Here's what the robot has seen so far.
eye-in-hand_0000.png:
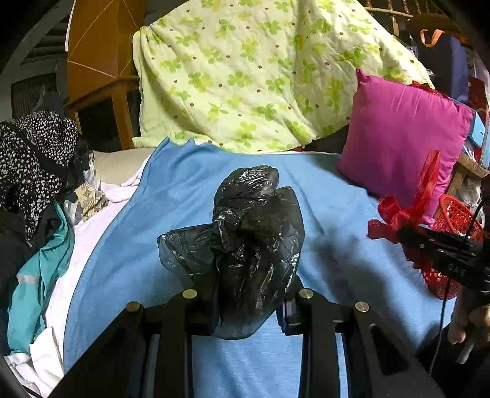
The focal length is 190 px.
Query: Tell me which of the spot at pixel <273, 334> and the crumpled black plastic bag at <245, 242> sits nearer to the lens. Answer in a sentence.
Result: The nearer one is the crumpled black plastic bag at <245, 242>.
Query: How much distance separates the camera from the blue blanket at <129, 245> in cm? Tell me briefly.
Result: Looks like 34.6 centimeters.
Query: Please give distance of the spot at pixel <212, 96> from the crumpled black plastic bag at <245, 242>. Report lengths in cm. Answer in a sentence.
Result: My estimate is 91.7 centimeters.
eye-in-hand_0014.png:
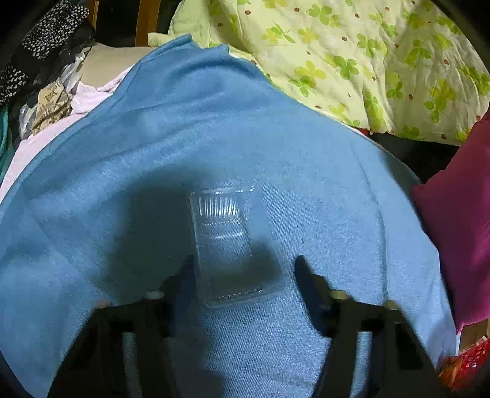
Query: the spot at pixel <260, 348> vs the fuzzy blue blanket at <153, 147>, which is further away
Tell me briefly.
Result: The fuzzy blue blanket at <153, 147>.
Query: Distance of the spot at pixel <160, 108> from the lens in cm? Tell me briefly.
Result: Estimated at 24.5 centimeters.
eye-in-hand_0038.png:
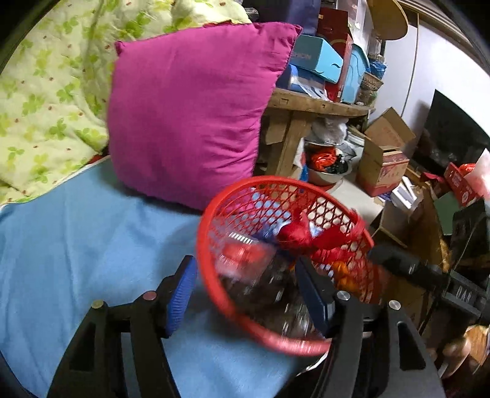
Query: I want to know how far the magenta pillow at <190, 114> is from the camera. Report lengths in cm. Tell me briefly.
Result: Roughly 23.4 centimeters from the viewpoint.
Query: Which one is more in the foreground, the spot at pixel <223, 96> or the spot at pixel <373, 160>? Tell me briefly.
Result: The spot at pixel <223, 96>, I think.
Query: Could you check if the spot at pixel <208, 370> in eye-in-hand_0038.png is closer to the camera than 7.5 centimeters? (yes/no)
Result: no
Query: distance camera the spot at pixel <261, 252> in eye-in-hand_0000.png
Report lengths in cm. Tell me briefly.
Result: 9.1 centimeters.
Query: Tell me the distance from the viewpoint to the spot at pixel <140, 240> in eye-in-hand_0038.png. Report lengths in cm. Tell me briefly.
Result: About 31.0 centimeters.
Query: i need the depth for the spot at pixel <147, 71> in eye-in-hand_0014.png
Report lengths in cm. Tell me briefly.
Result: Maybe 24.2 centimeters.
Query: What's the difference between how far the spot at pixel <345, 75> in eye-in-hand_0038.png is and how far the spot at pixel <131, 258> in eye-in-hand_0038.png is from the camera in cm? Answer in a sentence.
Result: The gap is 24.1 centimeters.
